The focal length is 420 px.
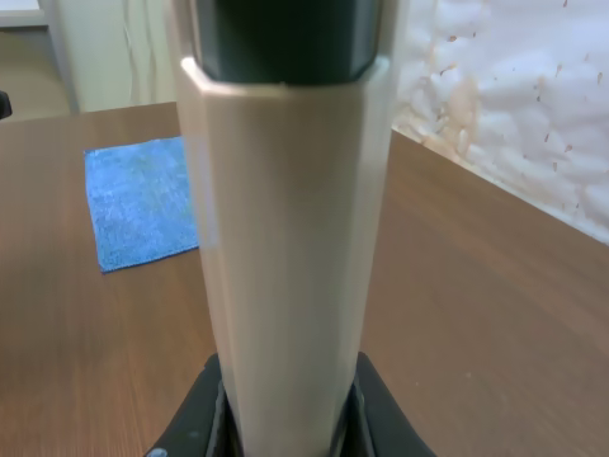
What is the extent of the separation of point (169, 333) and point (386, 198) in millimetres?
311

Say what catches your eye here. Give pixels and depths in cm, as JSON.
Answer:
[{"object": "pipette", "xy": [288, 216], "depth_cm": 5.0}]

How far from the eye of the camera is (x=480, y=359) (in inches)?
12.63

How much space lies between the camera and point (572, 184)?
478mm

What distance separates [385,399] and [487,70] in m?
0.572

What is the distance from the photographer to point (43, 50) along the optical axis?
118.4cm

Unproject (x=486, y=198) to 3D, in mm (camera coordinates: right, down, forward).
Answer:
(228, -37, 531)

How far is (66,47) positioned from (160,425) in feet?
4.338

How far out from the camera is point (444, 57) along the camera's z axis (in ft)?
1.974

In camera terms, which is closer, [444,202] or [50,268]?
[50,268]

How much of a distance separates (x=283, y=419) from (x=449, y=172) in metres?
0.573

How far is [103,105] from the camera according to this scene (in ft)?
4.455

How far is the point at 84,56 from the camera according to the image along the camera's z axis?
4.111ft

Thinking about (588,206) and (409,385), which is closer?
(409,385)

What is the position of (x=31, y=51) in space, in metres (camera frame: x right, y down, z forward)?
(-0.796, -0.516, 1.168)

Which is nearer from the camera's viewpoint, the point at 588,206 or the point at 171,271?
the point at 171,271

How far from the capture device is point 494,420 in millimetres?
279

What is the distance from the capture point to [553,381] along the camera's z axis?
0.307 metres
